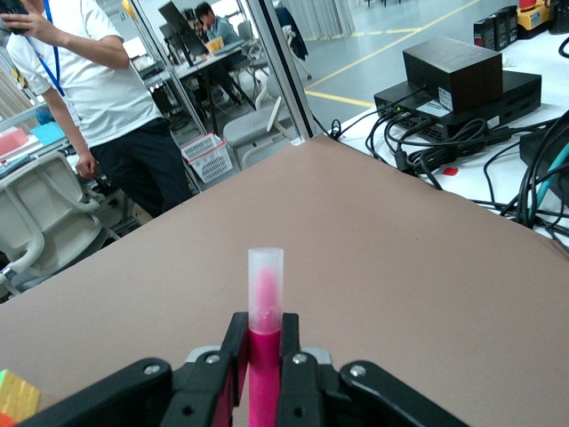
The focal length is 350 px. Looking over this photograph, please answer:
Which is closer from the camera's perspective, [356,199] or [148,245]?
[356,199]

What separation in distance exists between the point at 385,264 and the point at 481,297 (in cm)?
11.0

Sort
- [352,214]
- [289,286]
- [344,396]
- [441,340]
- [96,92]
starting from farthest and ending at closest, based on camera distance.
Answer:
[96,92]
[352,214]
[289,286]
[441,340]
[344,396]

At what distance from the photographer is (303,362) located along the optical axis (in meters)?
0.118

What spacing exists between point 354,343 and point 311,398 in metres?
0.277

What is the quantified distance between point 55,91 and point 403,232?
157.2 cm

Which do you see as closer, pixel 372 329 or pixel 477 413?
pixel 477 413

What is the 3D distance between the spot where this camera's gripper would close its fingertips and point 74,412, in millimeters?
88

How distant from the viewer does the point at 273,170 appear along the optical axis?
0.746 metres

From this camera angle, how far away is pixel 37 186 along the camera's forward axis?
1421 millimetres

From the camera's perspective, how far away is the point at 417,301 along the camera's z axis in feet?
1.186

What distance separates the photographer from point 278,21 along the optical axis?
682 millimetres

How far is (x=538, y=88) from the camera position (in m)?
0.557

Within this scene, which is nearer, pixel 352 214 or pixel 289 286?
pixel 289 286

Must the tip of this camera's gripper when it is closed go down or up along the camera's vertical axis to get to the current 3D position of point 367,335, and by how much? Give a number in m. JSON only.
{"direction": "down", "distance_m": 0.059}

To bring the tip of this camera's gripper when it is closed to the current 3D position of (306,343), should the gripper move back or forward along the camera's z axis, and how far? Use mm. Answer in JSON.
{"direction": "forward", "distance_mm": 206}

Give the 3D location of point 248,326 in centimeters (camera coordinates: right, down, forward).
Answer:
(-1.7, 4.8, 15.2)

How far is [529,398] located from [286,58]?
0.681 m

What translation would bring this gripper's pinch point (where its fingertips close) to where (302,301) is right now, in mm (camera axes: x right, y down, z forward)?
(29, 40, 255)

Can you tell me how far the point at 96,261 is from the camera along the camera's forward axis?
71.0 centimetres

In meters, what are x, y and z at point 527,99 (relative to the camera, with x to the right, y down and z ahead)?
(0.395, -0.194, 0.561)

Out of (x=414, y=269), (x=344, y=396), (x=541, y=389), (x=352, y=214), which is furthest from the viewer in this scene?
(x=352, y=214)

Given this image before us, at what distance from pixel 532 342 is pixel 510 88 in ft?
1.437

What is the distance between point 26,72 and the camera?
53.55 inches

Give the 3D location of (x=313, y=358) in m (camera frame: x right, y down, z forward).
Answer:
(0.009, 0.049, 0.120)

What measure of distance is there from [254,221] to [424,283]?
318mm

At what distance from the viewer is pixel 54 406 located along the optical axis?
9.3 centimetres
